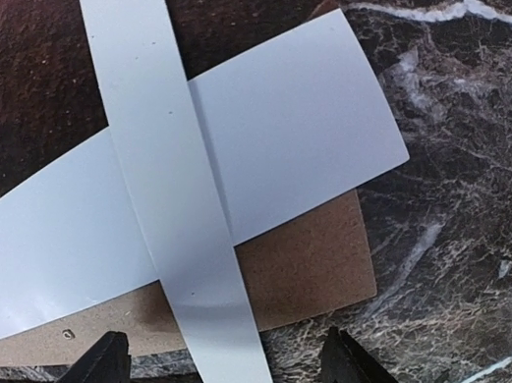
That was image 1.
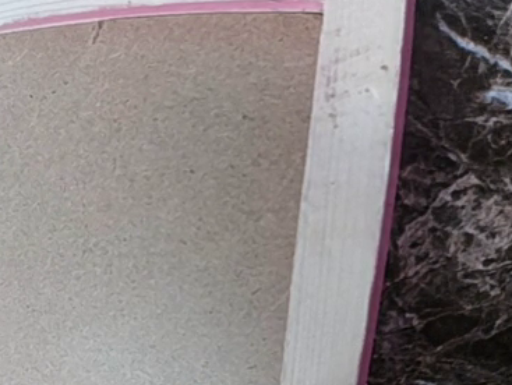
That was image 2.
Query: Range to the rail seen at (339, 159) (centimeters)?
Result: 8.4
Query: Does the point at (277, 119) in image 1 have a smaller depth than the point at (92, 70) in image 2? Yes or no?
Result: yes
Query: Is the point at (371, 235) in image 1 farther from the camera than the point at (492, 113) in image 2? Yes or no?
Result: yes
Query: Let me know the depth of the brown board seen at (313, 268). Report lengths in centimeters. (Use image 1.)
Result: 10.2
